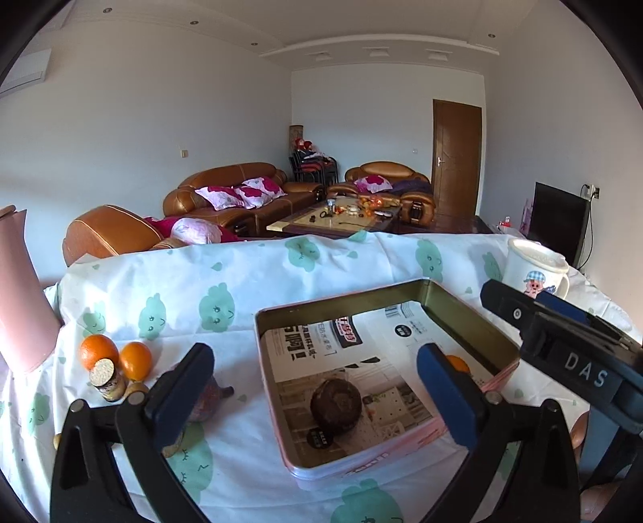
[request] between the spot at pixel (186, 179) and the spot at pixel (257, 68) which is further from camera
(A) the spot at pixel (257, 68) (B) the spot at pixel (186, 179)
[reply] A
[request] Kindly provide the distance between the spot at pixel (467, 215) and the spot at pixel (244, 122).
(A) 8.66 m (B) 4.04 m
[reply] B
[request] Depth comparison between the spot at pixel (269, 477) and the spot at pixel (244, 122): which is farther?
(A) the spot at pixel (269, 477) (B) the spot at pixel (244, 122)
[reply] B
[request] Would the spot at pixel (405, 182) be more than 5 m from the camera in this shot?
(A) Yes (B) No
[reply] B
